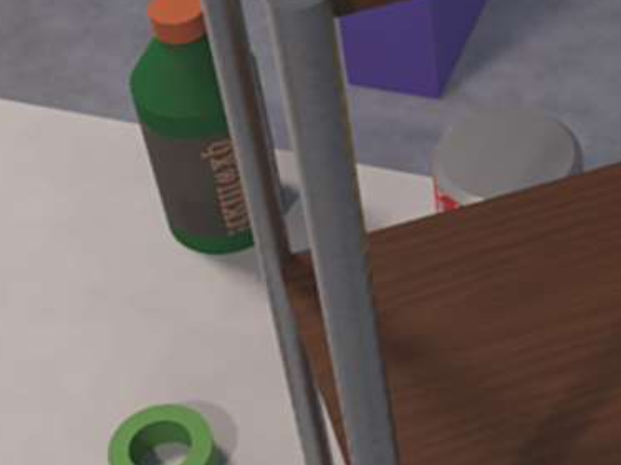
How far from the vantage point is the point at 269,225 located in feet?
1.720

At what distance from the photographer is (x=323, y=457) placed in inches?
24.51

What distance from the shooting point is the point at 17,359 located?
0.843m

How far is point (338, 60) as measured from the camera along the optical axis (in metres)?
0.284

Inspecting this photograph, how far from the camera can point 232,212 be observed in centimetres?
85.5

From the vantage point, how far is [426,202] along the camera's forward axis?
88.6cm
